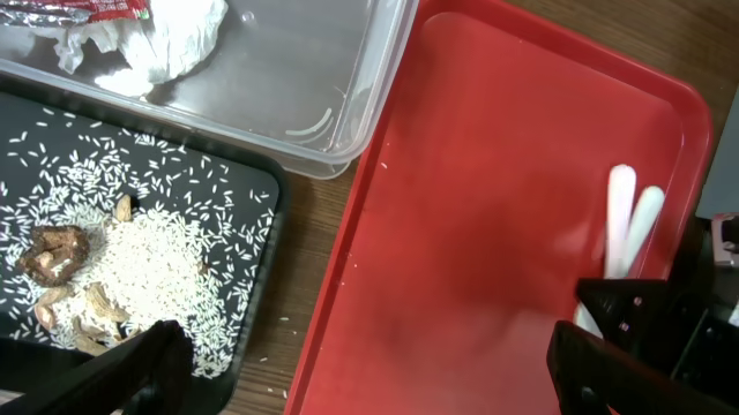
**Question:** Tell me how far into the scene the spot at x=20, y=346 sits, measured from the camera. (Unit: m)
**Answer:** Depth: 0.260 m.

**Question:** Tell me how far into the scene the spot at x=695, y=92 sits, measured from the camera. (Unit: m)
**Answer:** Depth: 0.328 m.

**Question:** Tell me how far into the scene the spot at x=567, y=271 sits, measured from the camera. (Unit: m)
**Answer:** Depth: 0.334 m.

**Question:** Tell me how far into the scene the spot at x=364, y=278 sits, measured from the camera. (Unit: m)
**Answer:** Depth: 0.301 m.

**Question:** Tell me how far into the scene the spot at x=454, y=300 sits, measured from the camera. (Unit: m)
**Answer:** Depth: 0.317 m.

